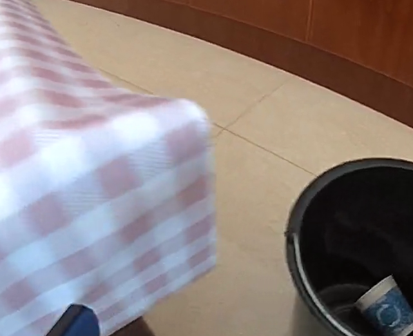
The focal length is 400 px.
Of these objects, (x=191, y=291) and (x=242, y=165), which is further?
(x=242, y=165)

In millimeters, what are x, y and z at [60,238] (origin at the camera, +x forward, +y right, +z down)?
(144, -57, 26)

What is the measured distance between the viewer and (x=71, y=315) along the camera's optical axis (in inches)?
3.84

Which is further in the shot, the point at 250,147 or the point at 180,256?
the point at 250,147

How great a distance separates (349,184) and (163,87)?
65.4 centimetres

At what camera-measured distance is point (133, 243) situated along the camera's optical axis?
0.551 ft

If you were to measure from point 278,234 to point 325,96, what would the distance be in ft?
1.393

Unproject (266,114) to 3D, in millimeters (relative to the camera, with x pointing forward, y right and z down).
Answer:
(873, 134, -119)

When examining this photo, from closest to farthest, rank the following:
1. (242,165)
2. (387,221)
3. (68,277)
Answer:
(68,277)
(387,221)
(242,165)

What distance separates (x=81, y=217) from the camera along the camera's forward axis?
0.476 feet

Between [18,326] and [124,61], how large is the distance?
101.3cm

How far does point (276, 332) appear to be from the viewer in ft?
1.743

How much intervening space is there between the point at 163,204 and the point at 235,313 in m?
0.445

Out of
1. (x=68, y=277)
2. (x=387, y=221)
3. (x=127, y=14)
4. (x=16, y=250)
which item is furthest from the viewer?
(x=127, y=14)

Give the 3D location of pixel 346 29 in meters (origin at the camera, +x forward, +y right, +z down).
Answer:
(0.785, 0.298, -0.307)

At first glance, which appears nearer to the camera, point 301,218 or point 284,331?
point 301,218

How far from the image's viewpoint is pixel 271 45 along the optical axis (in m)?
0.967

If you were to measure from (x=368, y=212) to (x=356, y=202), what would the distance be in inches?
1.19

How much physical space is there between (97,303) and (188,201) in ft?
0.228

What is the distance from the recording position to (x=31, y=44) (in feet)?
0.813

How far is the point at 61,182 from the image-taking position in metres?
0.140

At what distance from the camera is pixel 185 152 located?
0.159 metres

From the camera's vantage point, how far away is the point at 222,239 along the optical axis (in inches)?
25.68
